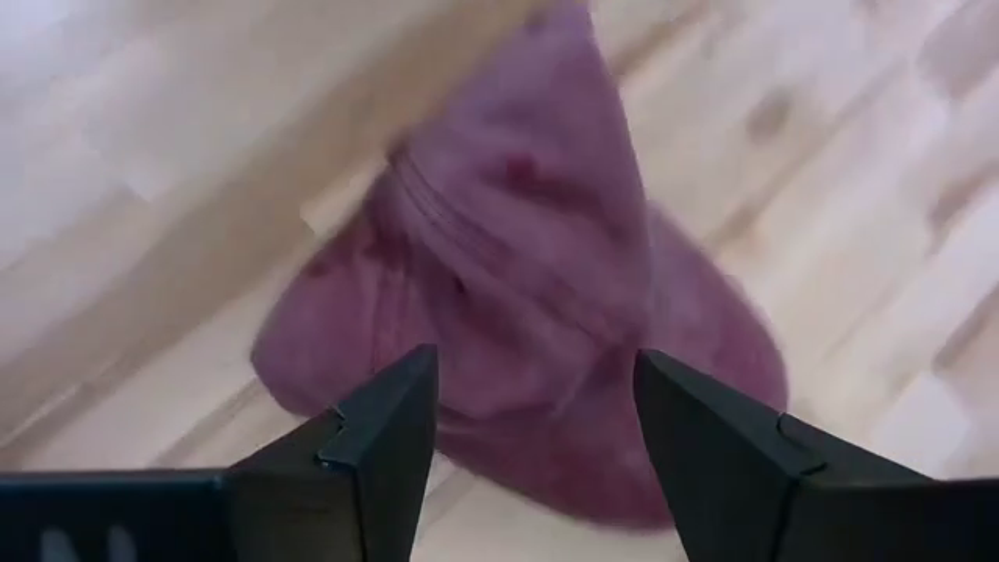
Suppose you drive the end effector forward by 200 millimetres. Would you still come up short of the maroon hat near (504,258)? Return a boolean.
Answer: False
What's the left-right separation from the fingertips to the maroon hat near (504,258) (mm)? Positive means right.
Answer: -10
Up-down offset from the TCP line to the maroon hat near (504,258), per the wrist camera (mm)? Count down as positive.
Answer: -6
